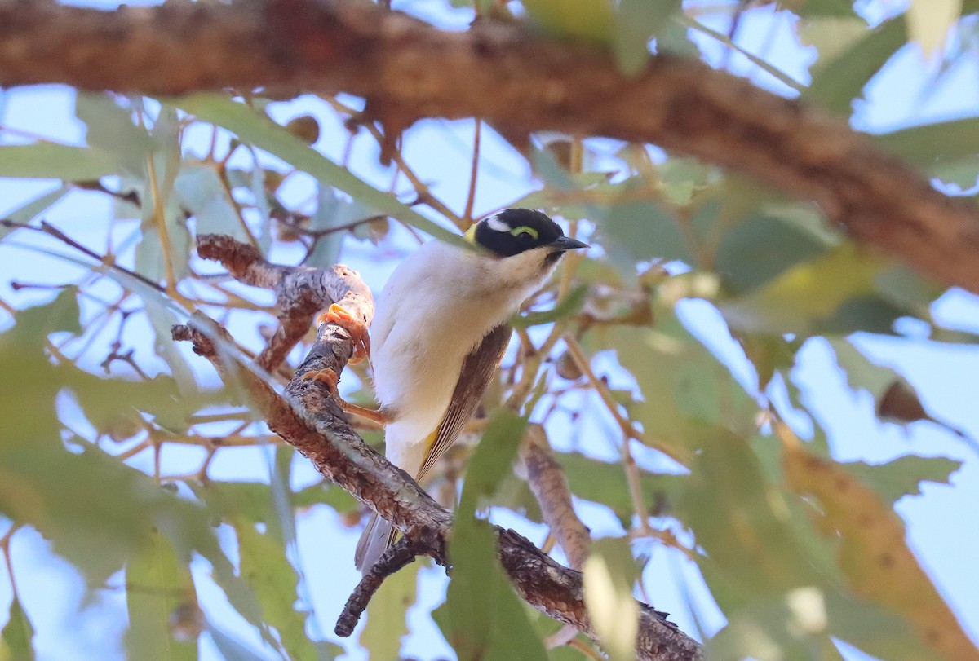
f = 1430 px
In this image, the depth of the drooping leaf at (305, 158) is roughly 39 centimetres.
